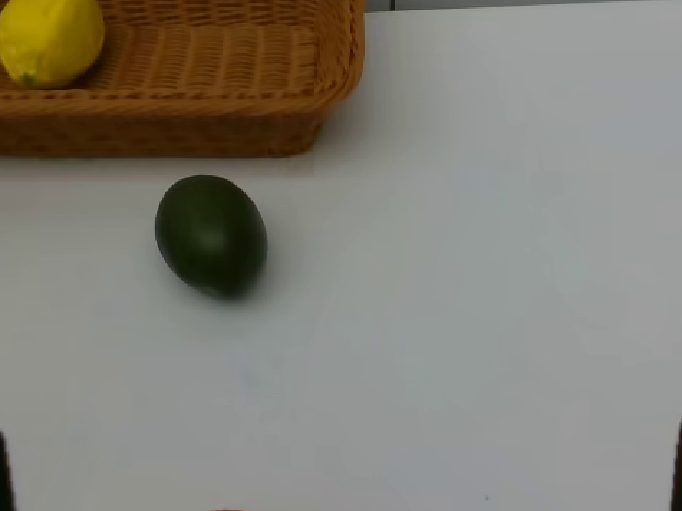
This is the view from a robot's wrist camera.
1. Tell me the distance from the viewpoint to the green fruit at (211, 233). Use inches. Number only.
18.0
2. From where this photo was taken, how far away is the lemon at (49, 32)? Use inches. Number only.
23.0
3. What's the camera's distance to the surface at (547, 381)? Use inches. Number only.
17.8
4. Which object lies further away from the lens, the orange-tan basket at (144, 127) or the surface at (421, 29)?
surface at (421, 29)
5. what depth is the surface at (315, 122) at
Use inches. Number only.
21.4
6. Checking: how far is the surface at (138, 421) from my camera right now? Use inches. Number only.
17.4
